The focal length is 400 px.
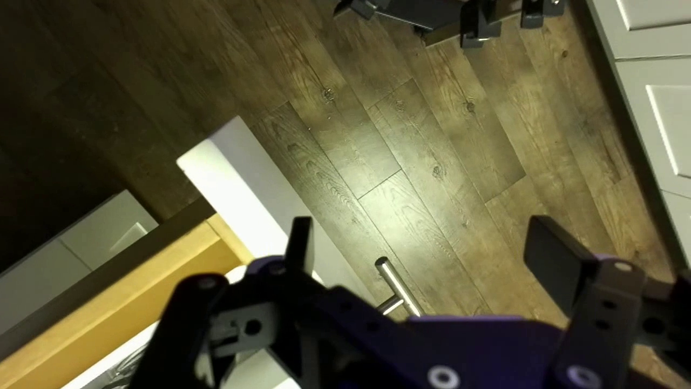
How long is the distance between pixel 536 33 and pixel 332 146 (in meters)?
0.605

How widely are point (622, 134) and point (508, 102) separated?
380 mm

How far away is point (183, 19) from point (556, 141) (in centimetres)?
100.9

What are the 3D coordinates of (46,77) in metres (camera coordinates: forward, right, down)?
(0.859, -0.653, -0.255)

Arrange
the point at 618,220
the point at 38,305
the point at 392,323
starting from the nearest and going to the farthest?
the point at 392,323 < the point at 38,305 < the point at 618,220

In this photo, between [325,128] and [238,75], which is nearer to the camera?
[238,75]

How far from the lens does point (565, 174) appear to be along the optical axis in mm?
1149

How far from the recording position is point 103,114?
89.9 cm

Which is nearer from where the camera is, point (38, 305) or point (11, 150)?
point (38, 305)

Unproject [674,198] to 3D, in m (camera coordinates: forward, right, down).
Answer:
(1.112, 0.916, 0.009)

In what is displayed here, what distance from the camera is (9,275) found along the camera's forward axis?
50.3 centimetres

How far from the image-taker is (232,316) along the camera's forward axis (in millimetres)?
109

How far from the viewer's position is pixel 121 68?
0.882 m

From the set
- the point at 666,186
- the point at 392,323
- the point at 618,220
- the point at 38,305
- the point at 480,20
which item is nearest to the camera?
the point at 392,323

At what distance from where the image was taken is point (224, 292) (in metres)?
0.107

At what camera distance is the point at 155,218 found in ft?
3.235

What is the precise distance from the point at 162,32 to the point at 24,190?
48.6cm

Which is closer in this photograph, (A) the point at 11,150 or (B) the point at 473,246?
(A) the point at 11,150

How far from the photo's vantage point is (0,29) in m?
0.821

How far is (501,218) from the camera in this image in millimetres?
1151

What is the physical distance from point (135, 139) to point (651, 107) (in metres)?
1.258

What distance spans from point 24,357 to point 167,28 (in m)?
0.820

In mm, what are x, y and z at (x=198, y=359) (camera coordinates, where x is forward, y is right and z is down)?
(83, -31, 34)
